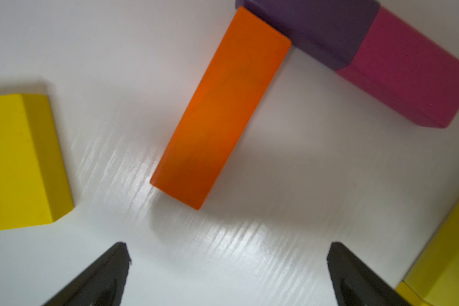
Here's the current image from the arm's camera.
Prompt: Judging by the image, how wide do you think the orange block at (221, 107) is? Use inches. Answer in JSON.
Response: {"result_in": 1.1}

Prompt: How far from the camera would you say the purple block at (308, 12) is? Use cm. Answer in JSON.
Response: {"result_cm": 9.0}

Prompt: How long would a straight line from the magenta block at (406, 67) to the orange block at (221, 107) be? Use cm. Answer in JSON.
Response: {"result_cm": 9.1}

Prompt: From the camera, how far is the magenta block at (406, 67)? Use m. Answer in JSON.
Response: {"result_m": 0.096}

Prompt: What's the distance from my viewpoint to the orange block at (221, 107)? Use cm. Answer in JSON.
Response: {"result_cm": 9.7}

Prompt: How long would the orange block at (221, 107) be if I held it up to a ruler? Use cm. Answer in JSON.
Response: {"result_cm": 8.9}

